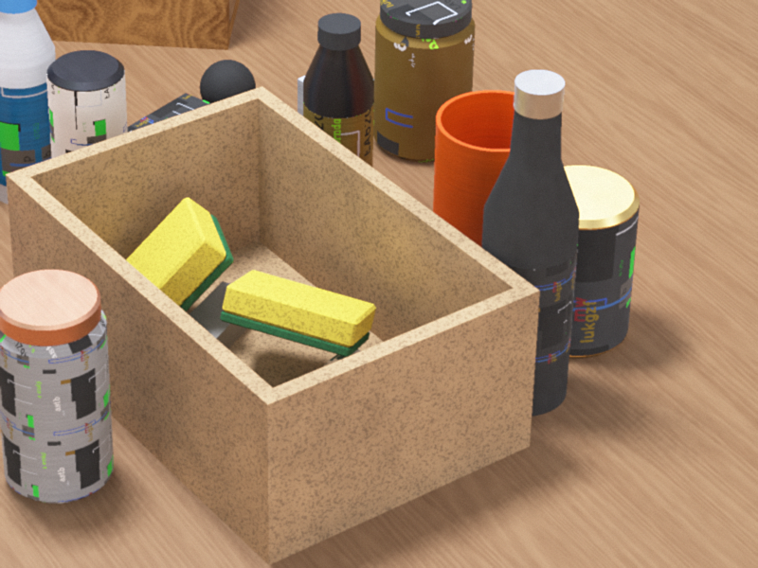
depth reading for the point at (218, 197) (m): 1.76
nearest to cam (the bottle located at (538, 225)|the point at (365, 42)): bottle located at (538, 225)
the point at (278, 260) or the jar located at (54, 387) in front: jar located at (54, 387)
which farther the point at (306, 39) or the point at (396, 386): point at (306, 39)
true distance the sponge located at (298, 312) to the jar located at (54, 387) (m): 0.18
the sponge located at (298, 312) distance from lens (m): 1.61
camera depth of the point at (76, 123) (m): 1.74
